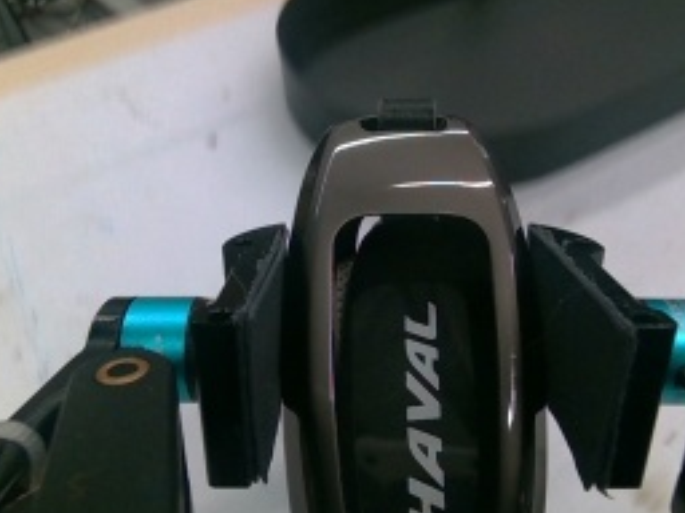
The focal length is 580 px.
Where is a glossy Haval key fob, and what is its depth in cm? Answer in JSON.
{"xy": [413, 423], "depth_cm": 9.1}
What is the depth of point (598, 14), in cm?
30.9
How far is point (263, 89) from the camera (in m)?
0.278
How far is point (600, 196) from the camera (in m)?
0.226
